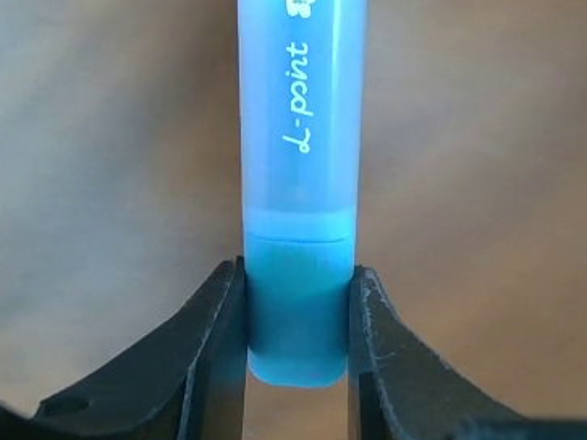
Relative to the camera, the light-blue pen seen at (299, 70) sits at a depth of 11.0cm.
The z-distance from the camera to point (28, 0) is 15.1cm.
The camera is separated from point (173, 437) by 6.8cm.
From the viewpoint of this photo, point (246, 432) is 21.7cm away.
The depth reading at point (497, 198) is 19.5cm.
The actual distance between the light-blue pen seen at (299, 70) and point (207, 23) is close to 5.9cm.
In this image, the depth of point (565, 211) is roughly 20.1cm.
